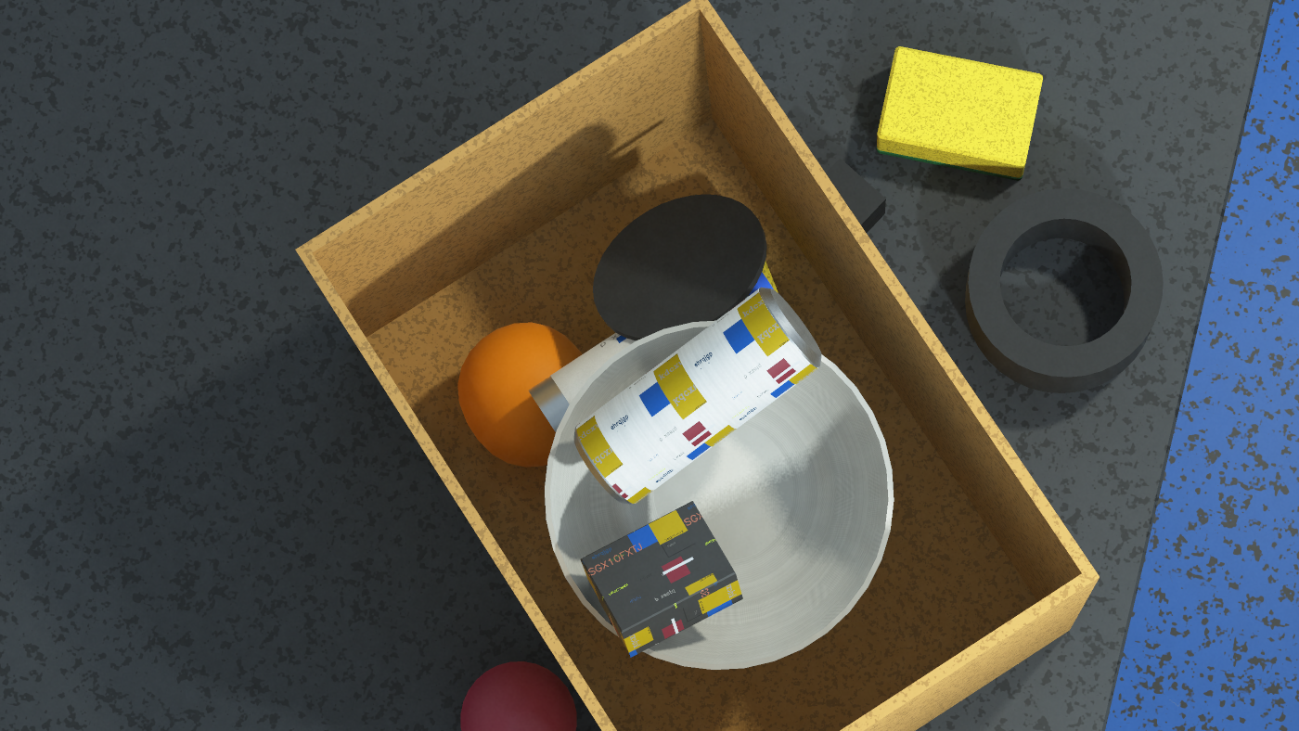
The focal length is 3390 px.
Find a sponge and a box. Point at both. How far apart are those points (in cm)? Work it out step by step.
Sponge: at (958, 113), depth ≈ 200.2 cm
Box: at (662, 579), depth ≈ 182.1 cm
Offset in the image plane ≈ 31.7 cm
Depth offset = 200.2 - 182.1 = 18.1 cm
Distance = √(offset in the image plane² + depth offset²) = √(31.7² + 18.1²) = 36.5 cm
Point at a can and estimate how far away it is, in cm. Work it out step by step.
Location: (697, 396)
Edges: (593, 474), (800, 319)
Span in the image = √((800 - 593)² + (474 - 319)²) = 259 px
Actual span ≈ 13.8 cm
Distance = focal length · actual span / span in the image = 3390 · 13.8 / 259 = 180.6 cm
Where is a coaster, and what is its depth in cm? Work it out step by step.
Location: (679, 265)
Edges: (593, 285), (765, 241)
Span in the image = √((765 - 593)² + (285 - 241)²) = 178 px
Actual span ≈ 10.4 cm
Distance = focal length · actual span / span in the image = 3390 · 10.4 / 178 = 198.1 cm
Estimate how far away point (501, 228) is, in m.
1.988
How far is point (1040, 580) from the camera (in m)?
1.913
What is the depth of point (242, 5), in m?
2.076
